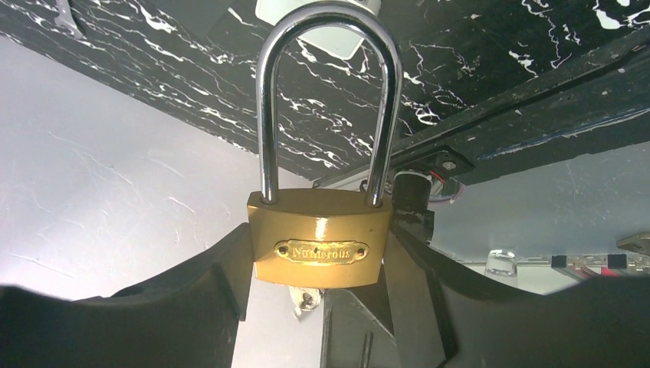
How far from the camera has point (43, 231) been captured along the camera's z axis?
0.565 metres

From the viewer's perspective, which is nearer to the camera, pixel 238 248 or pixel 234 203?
pixel 238 248

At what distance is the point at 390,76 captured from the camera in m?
0.104

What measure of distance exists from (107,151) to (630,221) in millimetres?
924

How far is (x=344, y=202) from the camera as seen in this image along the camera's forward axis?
0.144m

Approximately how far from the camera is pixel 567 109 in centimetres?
35.3

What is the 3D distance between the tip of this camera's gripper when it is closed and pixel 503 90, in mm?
308

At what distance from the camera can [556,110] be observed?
1.180 feet

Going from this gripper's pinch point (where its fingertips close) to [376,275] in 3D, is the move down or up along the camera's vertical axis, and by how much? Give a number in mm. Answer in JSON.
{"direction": "down", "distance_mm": 22}

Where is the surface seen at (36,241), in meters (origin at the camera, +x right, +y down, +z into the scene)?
(-0.491, 0.091, 0.558)

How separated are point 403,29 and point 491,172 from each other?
0.292 meters

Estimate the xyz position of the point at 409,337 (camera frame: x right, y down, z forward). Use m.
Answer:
(0.026, 0.046, 0.102)

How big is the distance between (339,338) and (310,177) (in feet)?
1.894

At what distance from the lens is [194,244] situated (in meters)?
0.679

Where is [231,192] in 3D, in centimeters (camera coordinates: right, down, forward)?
(-20.8, 1.2, 73.8)

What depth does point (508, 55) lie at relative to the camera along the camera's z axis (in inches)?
12.22

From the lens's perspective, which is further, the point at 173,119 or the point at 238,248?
the point at 173,119

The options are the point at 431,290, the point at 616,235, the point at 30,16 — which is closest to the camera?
the point at 431,290

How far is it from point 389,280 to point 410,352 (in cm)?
3.0

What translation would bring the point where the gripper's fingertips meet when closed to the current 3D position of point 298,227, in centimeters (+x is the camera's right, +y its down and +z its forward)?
(-0.3, -0.1, -1.4)

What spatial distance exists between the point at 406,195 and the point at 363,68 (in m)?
0.231

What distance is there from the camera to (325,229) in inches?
5.34

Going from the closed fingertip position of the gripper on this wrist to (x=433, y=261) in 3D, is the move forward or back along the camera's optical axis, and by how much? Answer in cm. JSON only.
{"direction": "back", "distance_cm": 5.2}

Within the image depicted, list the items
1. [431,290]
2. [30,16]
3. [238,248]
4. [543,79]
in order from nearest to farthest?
[431,290] < [238,248] < [543,79] < [30,16]

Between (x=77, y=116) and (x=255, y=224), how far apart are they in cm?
67.3

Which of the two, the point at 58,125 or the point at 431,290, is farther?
the point at 58,125

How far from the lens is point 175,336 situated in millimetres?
63
